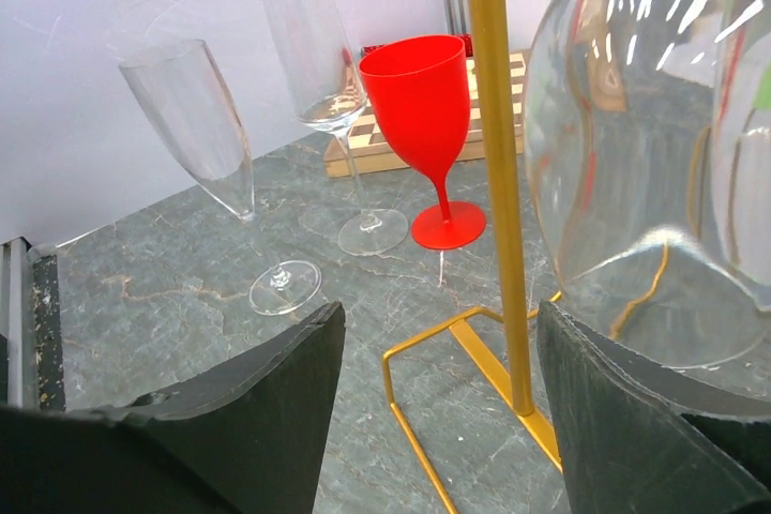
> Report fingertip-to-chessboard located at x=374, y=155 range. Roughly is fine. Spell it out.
four hundred thirty-two millimetres
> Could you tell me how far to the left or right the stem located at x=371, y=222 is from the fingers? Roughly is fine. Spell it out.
left by seventy-two millimetres
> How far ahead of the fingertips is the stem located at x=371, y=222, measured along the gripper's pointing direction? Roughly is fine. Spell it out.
two hundred forty-three millimetres
